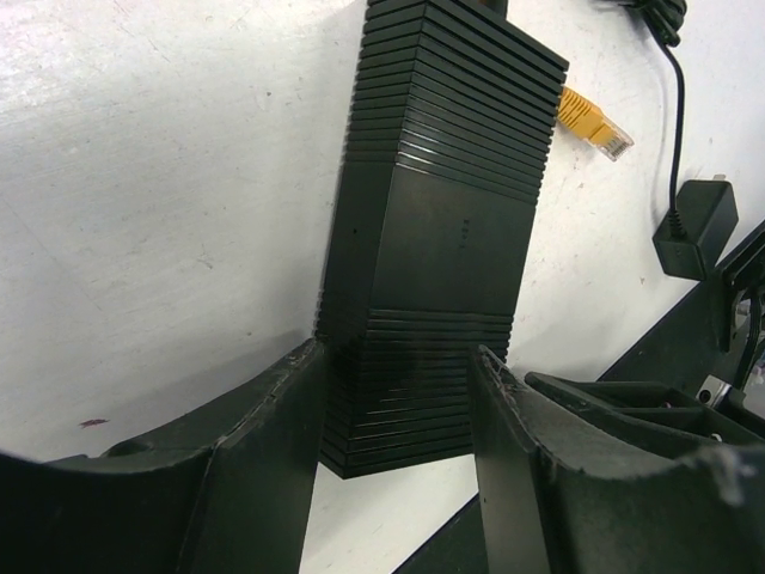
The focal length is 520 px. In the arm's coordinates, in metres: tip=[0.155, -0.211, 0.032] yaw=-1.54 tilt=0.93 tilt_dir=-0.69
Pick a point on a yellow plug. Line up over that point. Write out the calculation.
Yellow plug: pixel (580, 116)
Where the gripper would land: (392, 350)
Error right in the image ≈ 0.107 m
Error up in the image ≈ 0.073 m
Image right, in the arm's axes = (cos(yaw), sin(yaw)) = (cos(-1.54), sin(-1.54)) = (0.031, -1.000)
Image up, in the arm's axes = (-sin(yaw), cos(yaw)) = (1.000, 0.031)
Move = error right · image right + error up · image up = 0.107 · (0.031, -1.000) + 0.073 · (1.000, 0.031) = (0.076, -0.105) m
New position = tip + move = (0.155, -0.211) + (0.076, -0.105) = (0.231, -0.316) m
Distance to move = √(0.076² + (-0.105)²) = 0.130 m
Lined up already (within 0.02 m)? 0.130 ≥ 0.02, so no
